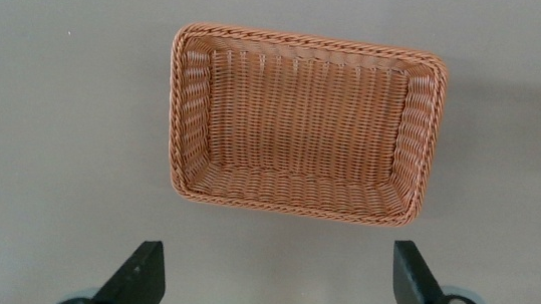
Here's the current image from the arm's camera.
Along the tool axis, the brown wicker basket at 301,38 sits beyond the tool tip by 32 centimeters.
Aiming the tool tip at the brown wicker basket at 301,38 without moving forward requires 1 centimeter right and 11 centimeters up.
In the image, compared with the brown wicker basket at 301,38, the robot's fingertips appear lower.
